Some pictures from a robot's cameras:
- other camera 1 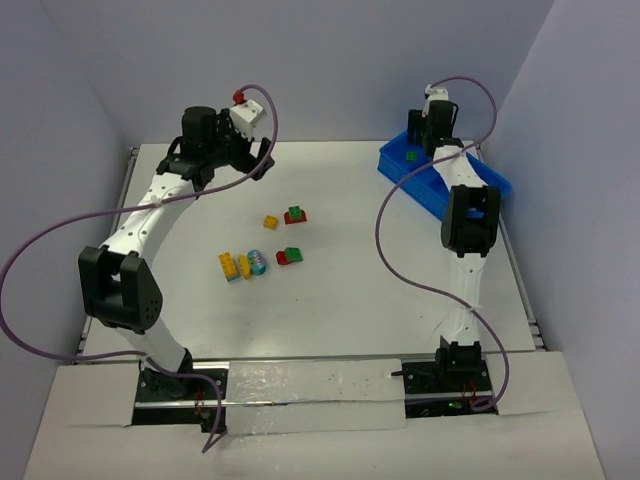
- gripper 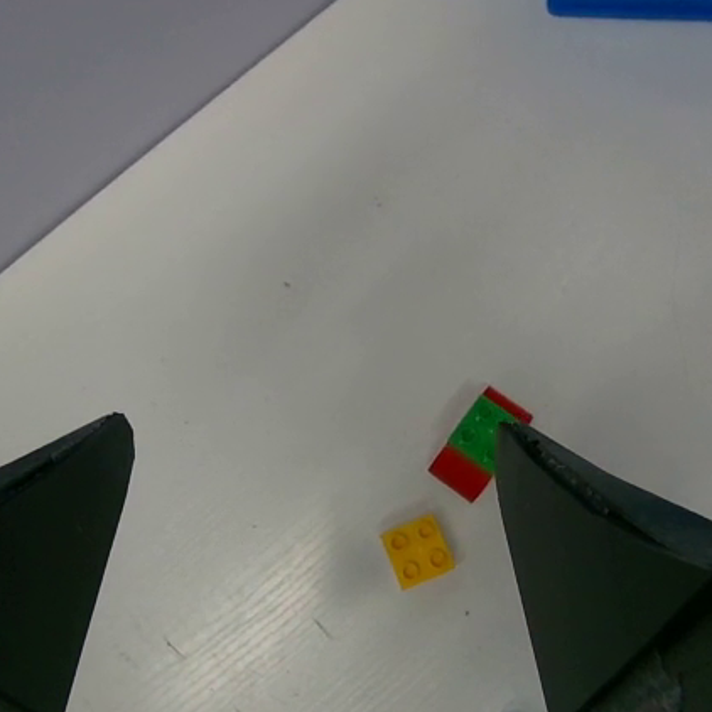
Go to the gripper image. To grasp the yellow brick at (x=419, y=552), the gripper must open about 3.3 cm.
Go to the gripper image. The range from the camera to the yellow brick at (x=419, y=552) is 35.6 cm.
